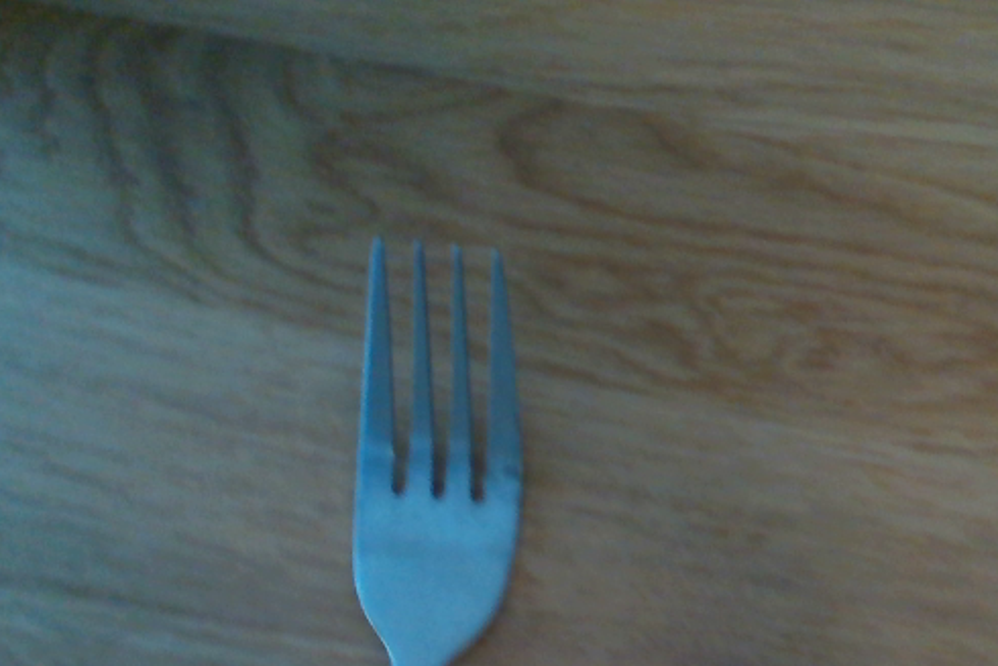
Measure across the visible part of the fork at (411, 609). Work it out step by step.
Actual size ≈ 2.2 cm
Edges: (362, 607), (494, 614)
Size in the image = sqrt((494 - 362)^2 + (614 - 607)^2) = 132 px
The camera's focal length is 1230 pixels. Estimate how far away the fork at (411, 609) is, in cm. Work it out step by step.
Distance = focal length * actual size / size in the image = 1230 * 2.2 / 132 = 20.5 cm
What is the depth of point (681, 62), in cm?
22.7
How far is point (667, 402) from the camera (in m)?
0.21
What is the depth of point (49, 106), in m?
0.23
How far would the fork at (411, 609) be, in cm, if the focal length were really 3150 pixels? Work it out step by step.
Distance = focal length * actual size / size in the image = 3150 * 2.2 / 132 = 52.5 cm
